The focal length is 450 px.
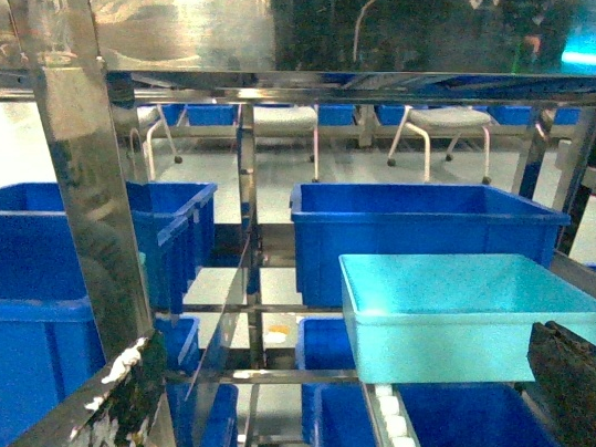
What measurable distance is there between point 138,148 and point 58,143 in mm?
43

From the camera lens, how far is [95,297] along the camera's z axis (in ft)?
0.924

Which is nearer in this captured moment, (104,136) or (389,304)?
(104,136)

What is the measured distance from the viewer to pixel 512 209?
0.960 m

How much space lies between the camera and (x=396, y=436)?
1.576ft

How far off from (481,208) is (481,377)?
0.629 metres

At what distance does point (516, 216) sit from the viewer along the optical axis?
0.772 m

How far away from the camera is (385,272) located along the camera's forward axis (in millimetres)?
771

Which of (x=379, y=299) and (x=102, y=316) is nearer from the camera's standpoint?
(x=102, y=316)

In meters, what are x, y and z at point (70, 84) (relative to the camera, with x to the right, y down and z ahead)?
(-0.113, -0.069, 0.230)

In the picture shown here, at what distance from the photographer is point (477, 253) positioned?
79.7 centimetres

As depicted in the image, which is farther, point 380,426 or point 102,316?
point 380,426

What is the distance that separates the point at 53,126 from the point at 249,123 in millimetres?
784

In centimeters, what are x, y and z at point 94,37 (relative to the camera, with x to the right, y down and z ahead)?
(-9.7, -8.9, 22.2)

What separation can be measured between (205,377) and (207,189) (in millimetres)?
538

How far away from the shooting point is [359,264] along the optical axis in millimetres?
769

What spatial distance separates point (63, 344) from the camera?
15.83 inches
